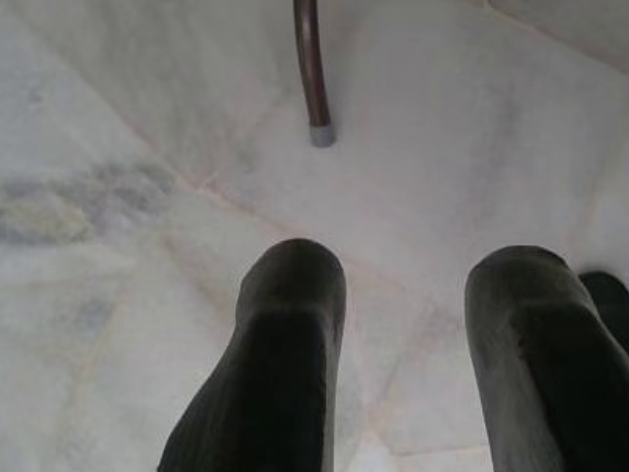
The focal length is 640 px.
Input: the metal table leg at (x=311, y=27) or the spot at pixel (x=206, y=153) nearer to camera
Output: metal table leg at (x=311, y=27)
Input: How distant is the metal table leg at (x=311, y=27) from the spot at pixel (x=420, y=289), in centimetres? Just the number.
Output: 23.4
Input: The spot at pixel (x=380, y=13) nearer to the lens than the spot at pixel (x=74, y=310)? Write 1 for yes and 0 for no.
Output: 1
